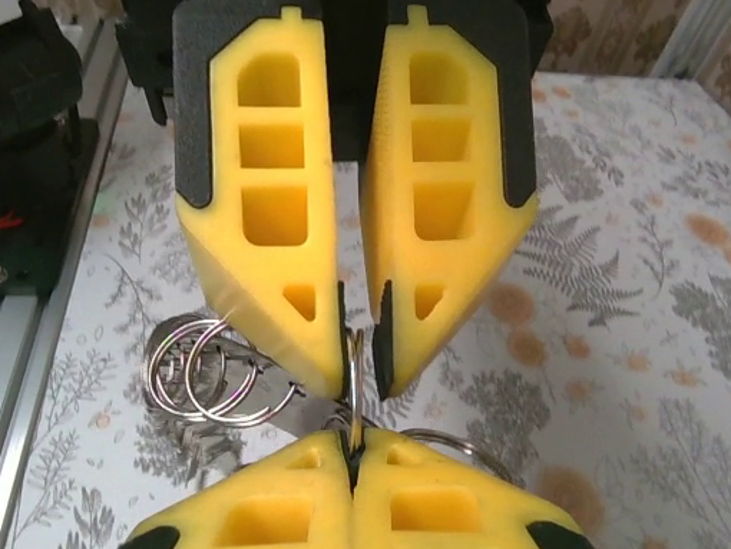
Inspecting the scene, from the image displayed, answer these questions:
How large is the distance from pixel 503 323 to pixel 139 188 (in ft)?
1.030

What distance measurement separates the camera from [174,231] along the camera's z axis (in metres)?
0.434

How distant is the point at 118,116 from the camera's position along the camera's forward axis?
520mm

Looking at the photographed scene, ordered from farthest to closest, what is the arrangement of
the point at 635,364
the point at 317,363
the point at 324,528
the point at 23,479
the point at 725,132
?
the point at 725,132
the point at 635,364
the point at 23,479
the point at 317,363
the point at 324,528

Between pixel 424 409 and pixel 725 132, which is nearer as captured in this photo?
pixel 424 409

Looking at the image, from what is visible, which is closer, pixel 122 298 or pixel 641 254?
pixel 122 298

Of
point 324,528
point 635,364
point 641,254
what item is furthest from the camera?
point 641,254

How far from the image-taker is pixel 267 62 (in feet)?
0.314

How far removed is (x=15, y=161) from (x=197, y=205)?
1.180ft

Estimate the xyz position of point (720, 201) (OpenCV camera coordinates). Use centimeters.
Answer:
(35.4, -7.3, 56.4)

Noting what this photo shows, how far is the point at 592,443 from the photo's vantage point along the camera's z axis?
36.8cm

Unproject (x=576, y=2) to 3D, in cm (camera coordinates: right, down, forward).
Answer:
(27.4, -35.3, 71.4)

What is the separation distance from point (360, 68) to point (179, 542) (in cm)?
10.7

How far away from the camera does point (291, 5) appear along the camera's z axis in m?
0.098

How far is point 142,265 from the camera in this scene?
408 mm

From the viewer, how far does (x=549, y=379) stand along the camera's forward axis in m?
0.397

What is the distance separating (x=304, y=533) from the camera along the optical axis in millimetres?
74

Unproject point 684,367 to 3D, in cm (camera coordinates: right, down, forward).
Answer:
(23.4, 6.8, 42.0)

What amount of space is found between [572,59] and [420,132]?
78.8 cm

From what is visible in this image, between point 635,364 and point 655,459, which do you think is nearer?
point 655,459

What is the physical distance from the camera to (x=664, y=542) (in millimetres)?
334

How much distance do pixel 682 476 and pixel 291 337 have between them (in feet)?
1.198

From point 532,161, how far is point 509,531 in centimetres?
6.0
